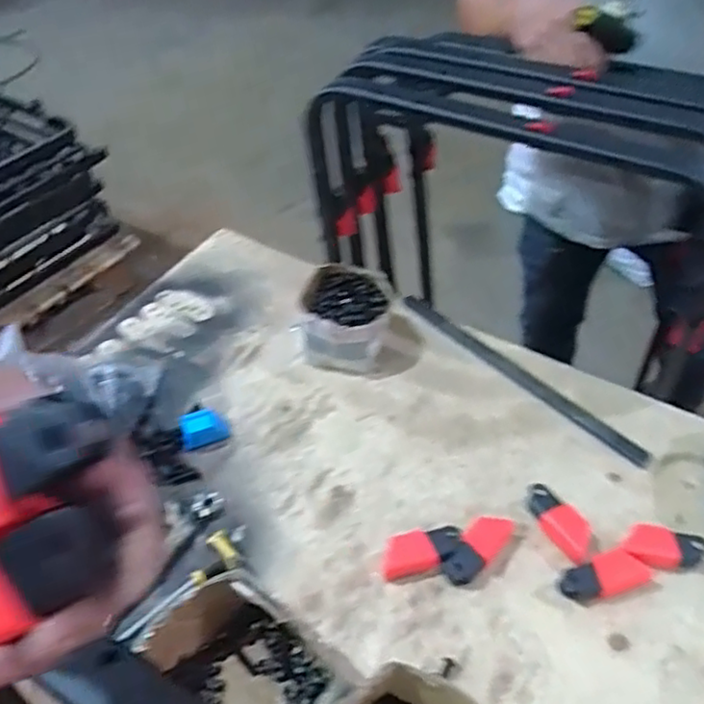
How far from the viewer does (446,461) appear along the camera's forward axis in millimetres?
796

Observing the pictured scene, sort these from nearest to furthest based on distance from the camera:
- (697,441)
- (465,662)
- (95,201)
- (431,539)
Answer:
(465,662)
(431,539)
(697,441)
(95,201)

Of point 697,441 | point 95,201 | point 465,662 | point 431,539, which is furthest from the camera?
point 95,201

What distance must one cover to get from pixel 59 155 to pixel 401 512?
68.56 inches

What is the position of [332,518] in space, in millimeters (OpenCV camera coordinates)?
(-21, 182, 738)

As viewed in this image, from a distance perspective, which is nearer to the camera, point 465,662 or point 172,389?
point 465,662

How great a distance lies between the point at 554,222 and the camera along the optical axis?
123.7cm

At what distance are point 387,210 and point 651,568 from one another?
667 millimetres

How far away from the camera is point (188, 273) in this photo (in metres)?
1.022

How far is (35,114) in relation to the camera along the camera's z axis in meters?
2.237

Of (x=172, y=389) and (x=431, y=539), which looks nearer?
(x=431, y=539)

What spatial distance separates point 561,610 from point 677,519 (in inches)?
6.85

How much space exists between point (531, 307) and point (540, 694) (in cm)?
96.9

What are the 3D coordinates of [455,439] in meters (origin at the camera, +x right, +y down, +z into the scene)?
(0.125, 0.105, 0.821)

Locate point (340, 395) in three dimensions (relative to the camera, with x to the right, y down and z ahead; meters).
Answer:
(-0.014, 0.055, 0.859)

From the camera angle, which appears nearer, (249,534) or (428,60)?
(249,534)

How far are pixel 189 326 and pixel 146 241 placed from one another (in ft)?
5.280

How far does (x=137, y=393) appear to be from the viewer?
2.776 ft

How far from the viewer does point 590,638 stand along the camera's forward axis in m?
0.651

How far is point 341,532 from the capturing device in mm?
726

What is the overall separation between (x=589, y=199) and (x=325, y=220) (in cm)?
49.7

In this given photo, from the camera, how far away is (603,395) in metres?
0.865

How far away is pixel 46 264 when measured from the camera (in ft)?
7.162
